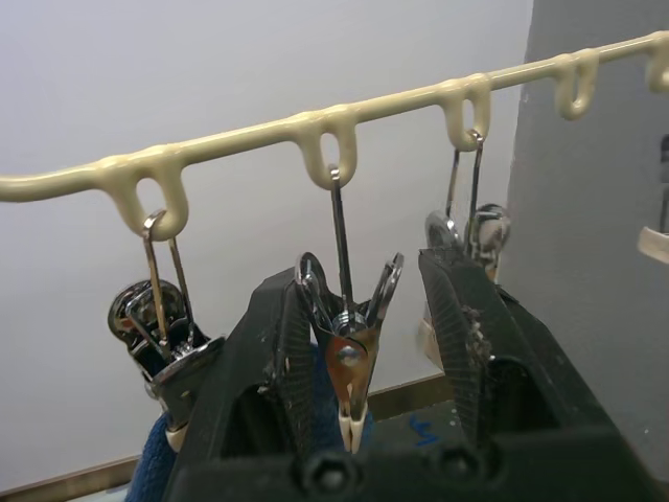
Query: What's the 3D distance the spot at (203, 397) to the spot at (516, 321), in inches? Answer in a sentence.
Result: A straight line from the spot at (203, 397) to the spot at (516, 321) would be 2 in long.
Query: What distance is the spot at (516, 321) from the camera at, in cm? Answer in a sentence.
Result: Looking through the camera, the spot at (516, 321) is about 7 cm away.
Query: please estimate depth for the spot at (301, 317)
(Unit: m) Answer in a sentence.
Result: The camera is separated from the spot at (301, 317) by 0.10 m.
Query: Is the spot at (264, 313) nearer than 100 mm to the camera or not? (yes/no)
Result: Yes.
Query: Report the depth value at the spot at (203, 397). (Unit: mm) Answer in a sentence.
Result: Along the camera's viewing axis, the spot at (203, 397) is 66 mm out.
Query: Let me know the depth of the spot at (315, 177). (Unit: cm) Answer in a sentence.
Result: The estimated depth of the spot at (315, 177) from the camera is 10 cm.
